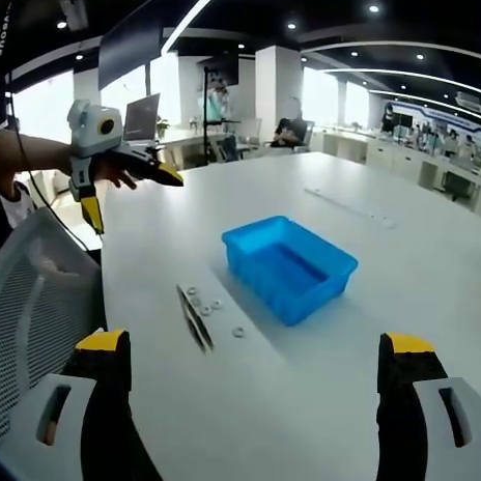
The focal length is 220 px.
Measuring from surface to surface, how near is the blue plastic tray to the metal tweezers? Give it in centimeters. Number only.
8
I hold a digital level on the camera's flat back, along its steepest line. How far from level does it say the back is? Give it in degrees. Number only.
57
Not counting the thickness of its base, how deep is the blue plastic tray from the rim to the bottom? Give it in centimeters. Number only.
5
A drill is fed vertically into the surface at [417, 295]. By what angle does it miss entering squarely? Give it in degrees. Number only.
0
